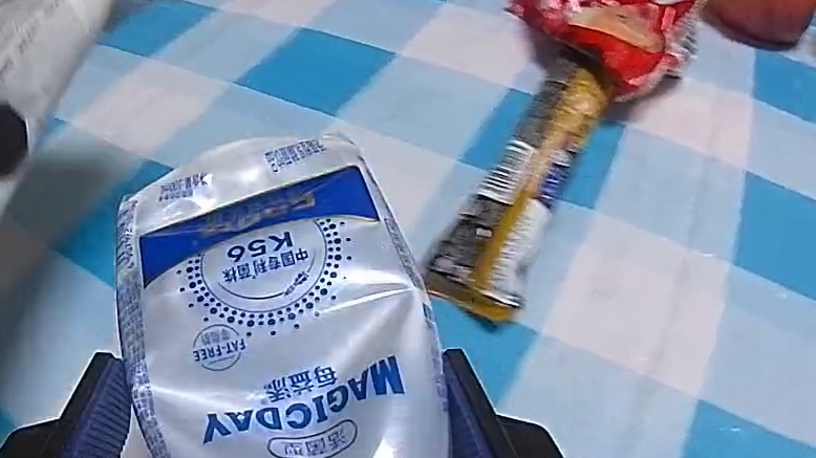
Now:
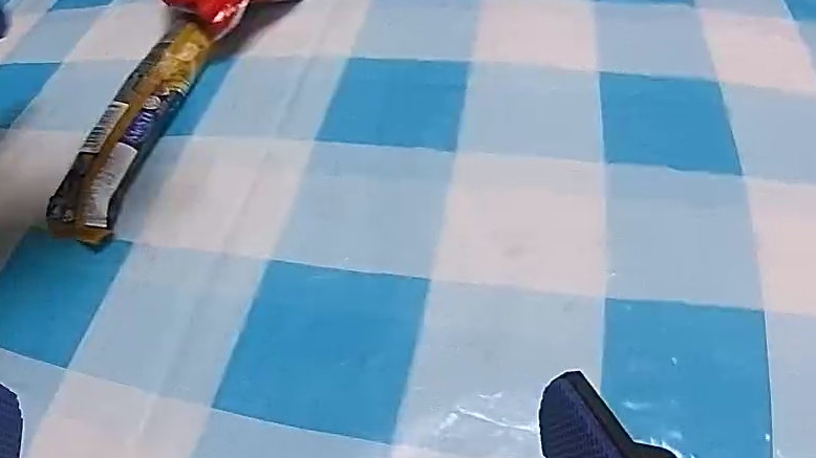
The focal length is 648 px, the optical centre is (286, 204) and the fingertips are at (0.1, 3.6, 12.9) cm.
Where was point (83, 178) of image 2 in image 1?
[487, 232]
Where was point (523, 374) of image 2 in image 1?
out of view
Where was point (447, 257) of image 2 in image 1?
out of view
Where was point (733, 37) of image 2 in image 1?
out of view
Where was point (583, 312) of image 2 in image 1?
out of view
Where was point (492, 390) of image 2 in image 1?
out of view
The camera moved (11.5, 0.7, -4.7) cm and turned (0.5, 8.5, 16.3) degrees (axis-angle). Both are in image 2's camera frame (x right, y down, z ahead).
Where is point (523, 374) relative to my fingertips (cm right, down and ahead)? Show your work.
In image 1: out of view, so can't triangulate
Estimated depth ~ 17.2 cm
Right of the camera ~ 6.8 cm
Down from the camera ~ 4.9 cm
From the fingertips = (right, down, depth) - fingertips = (6.8, 4.9, 17.2) - (0.1, 3.6, 12.9) = (6.7, 1.3, 4.3) cm
Is that point where the fingertips would close? no
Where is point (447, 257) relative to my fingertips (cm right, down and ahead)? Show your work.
In image 1: out of view, so can't triangulate
Estimated depth ~ 20.6 cm
Right of the camera ~ 5.3 cm
Down from the camera ~ 1.7 cm
From the fingertips = (right, down, depth) - fingertips = (5.3, 1.7, 20.6) - (0.1, 3.6, 12.9) = (5.2, -1.9, 7.7) cm
Is that point where the fingertips would close? no
